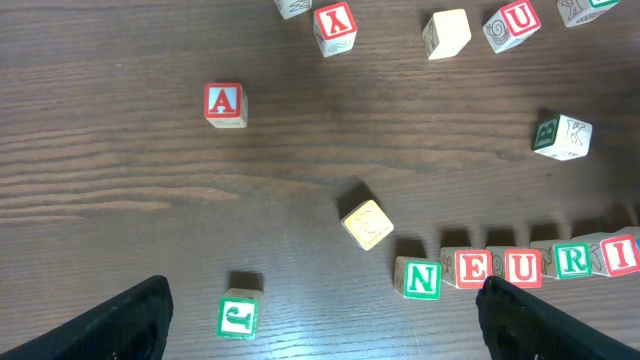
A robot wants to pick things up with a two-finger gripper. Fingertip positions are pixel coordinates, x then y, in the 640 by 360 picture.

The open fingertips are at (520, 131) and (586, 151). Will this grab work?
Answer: Yes

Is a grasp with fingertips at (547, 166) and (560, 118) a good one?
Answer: Yes

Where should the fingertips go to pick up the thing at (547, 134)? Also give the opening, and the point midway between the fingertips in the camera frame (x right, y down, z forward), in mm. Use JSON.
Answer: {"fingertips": [[546, 179], [559, 105]], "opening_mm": 74, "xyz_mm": [215, -36, 300]}

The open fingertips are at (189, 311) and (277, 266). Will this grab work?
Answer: No

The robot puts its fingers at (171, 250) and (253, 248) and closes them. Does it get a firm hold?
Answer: No

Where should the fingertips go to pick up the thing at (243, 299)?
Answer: [[212, 307], [274, 311]]

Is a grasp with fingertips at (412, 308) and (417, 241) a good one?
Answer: Yes

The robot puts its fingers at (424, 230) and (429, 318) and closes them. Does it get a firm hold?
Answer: Yes

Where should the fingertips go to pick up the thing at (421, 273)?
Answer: [[411, 302], [415, 247]]

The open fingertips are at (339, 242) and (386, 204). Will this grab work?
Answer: Yes

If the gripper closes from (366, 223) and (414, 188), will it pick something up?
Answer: No

